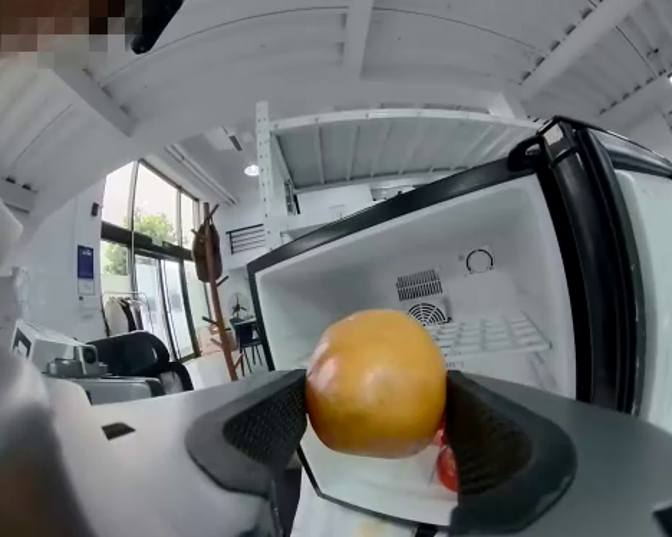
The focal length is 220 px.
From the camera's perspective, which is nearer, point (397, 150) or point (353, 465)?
point (353, 465)

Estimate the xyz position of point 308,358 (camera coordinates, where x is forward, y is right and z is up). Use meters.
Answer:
(0.357, -0.050, -0.151)

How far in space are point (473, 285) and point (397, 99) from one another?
1.826m

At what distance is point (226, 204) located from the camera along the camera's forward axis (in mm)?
6693

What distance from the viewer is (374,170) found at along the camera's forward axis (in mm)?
1241

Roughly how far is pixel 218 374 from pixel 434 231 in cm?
482.6

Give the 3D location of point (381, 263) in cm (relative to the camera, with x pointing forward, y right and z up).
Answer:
(42.5, 9.0, 1.0)

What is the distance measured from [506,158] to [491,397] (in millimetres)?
180

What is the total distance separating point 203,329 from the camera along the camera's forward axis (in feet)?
16.276

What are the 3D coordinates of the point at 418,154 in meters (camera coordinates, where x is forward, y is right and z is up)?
(1.115, 0.464, 0.675)

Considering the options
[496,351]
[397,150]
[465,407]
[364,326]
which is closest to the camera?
[465,407]

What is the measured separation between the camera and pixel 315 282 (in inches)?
16.42

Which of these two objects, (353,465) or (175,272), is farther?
(175,272)

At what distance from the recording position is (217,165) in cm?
508.8

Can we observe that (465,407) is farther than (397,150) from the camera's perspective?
No

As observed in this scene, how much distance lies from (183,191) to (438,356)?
22.755 ft

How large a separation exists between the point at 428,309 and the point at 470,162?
56.75 inches

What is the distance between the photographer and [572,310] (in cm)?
10.7

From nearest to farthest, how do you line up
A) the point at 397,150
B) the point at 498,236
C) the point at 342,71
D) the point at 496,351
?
the point at 496,351
the point at 498,236
the point at 397,150
the point at 342,71

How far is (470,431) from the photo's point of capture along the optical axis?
0.066 meters

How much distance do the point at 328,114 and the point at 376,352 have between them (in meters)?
0.939

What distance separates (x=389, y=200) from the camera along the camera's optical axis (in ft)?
0.668

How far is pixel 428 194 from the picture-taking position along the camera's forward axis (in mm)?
180
